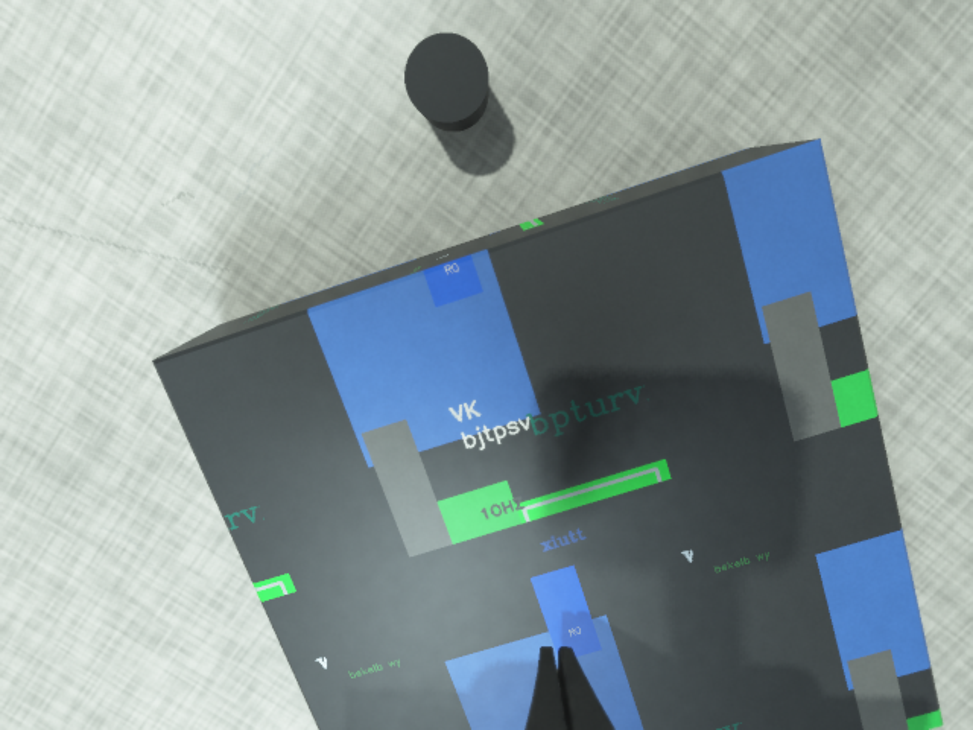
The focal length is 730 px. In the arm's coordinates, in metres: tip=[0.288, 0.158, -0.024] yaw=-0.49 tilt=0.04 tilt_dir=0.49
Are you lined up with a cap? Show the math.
Cap: pixel (447, 81)
Spot straight below the gripper: (542, 572)
Error right in the image: about -0.020 m
Error up in the image: about 0.098 m
Image right, in the arm's axes = (cos(yaw), sin(yaw)) = (cos(-0.49), sin(-0.49)) = (0.882, -0.471)
Image up, in the arm's axes = (-sin(yaw), cos(yaw)) = (0.471, 0.882)
Move = error right * image right + error up * image up = -0.020 * (0.882, -0.471) + 0.098 * (0.471, 0.882) = (0.029, 0.096) m
Target = tip + move = (0.288, 0.158) + (0.029, 0.096) = (0.317, 0.254) m
Length of the move = sqrt(0.029^2 + 0.096^2) = 0.100 m
Lined up (within 0.02 m)? 0.100 >= 0.02, so no
